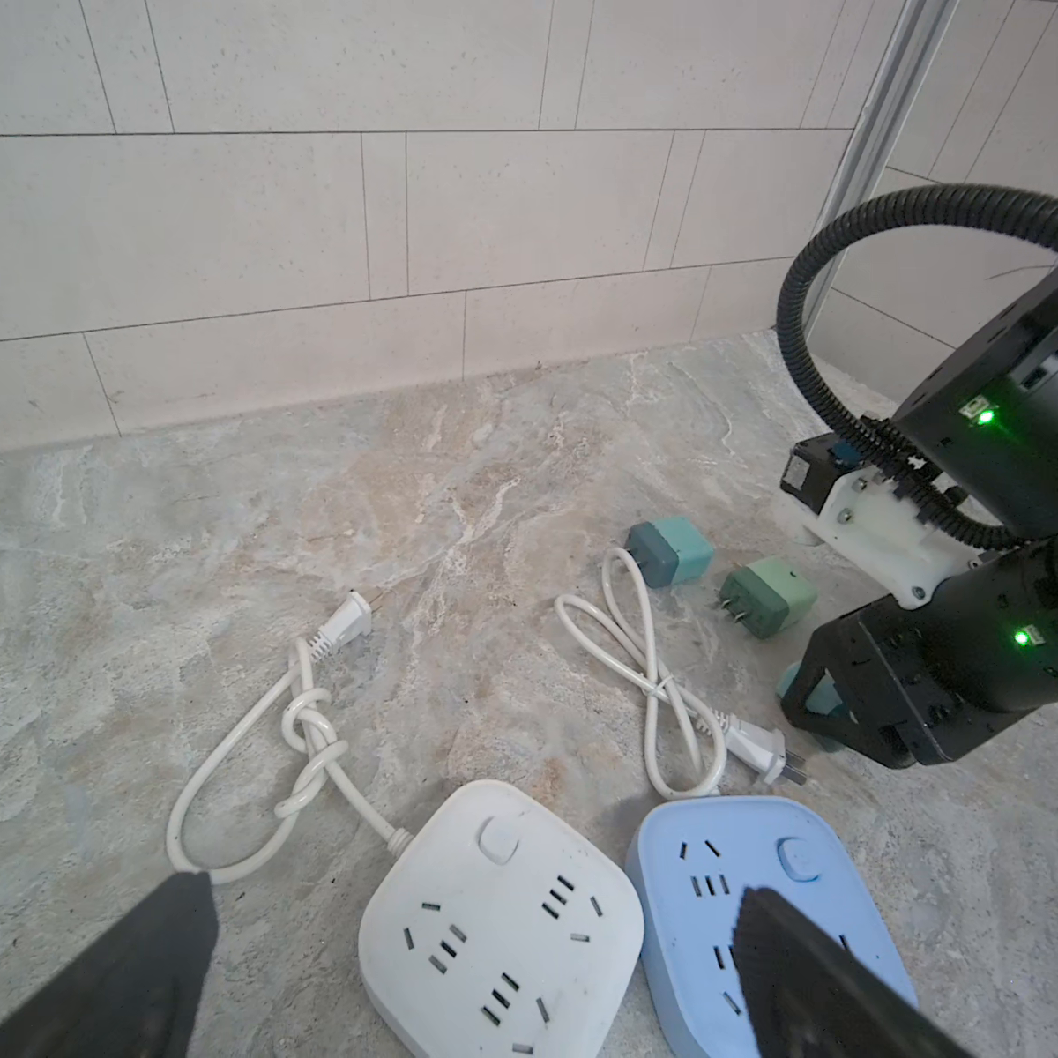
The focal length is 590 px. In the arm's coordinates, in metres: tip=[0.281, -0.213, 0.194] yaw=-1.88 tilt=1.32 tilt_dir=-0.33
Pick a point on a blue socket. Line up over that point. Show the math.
Blue socket: pixel (840, 879)
Going straight down, the gripper lands: below the image
Gap right in the image ≈ 0.173 m
Gap up in the image ≈ 0.069 m
Image right, in the arm's axes = (cos(yaw), sin(yaw)) = (cos(-1.88), sin(-1.88)) = (-0.304, -0.953)
Image up, in the arm's axes = (-sin(yaw), cos(yaw)) = (0.953, -0.304)
Move = gap right × image right + gap up × image up = 0.173 × (-0.304, -0.953) + 0.069 × (0.953, -0.304) = (0.013, -0.186) m
Goal = tip + move = (0.281, -0.213) + (0.013, -0.186) = (0.294, -0.399) m
Distance to move = √(0.013² + (-0.186)²) = 0.186 m
Lined up before moving (within 0.02 m)? 0.186 ≥ 0.02, so no
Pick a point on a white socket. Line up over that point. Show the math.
White socket: pixel (501, 923)
Going straight down, the gripper lands: below the image
Gap right in the image ≈ 0.023 m
Gap up in the image ≈ 0.052 m
Image right, in the arm's axes = (cos(yaw), sin(yaw)) = (cos(-1.88), sin(-1.88)) = (-0.304, -0.953)
Image up, in the arm's axes = (-sin(yaw), cos(yaw)) = (0.953, -0.304)
Move = gap right × image right + gap up × image up = 0.023 × (-0.304, -0.953) + 0.052 × (0.953, -0.304) = (0.043, -0.038) m
Goal = tip + move = (0.281, -0.213) + (0.043, -0.038) = (0.324, -0.251) m
Distance to move = √(0.043² + (-0.038)²) = 0.057 m
Lined up before moving (within 0.02 m)? 0.057 ≥ 0.02, so no
